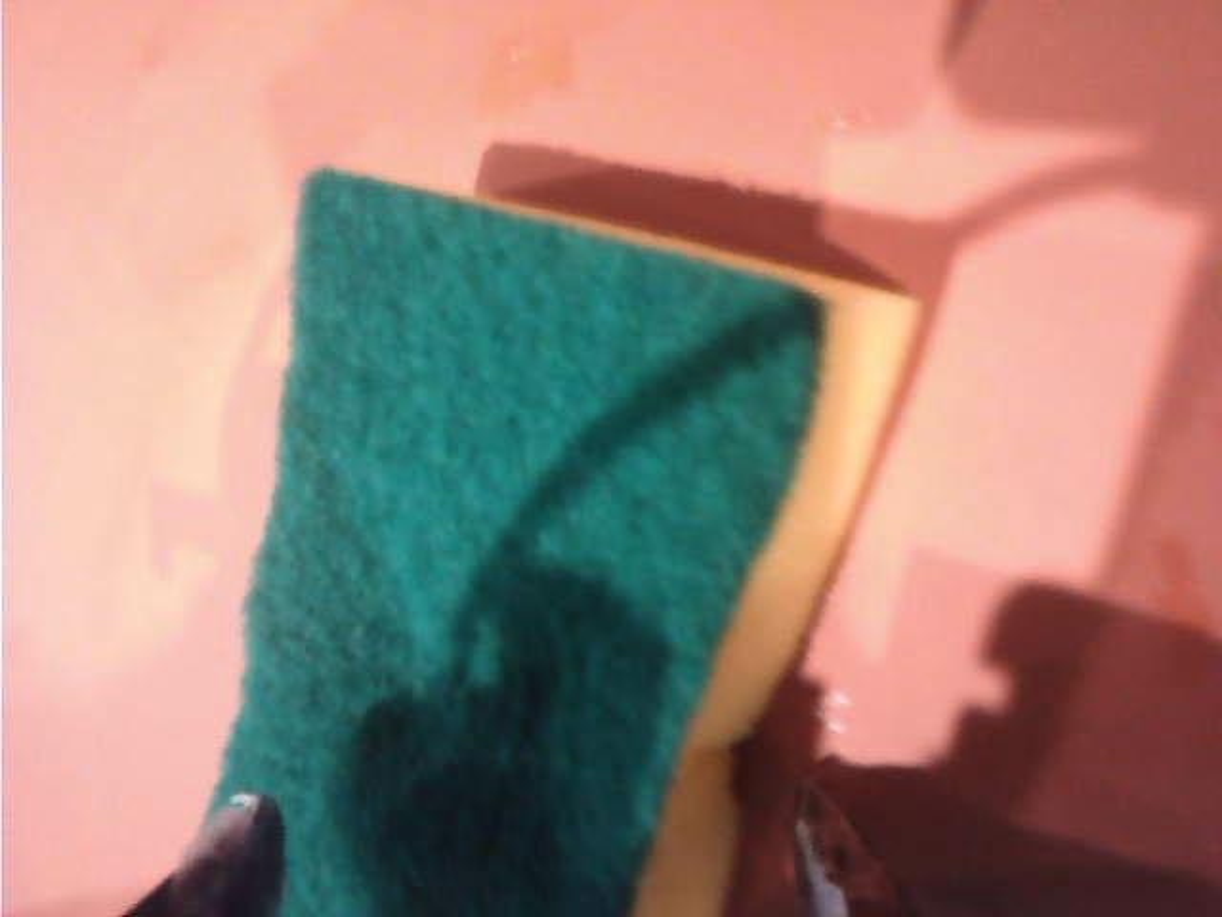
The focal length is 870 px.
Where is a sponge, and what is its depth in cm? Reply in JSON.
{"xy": [537, 554], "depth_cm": 9.3}
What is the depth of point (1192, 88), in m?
0.08
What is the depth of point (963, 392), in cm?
9.5
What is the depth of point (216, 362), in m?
0.17
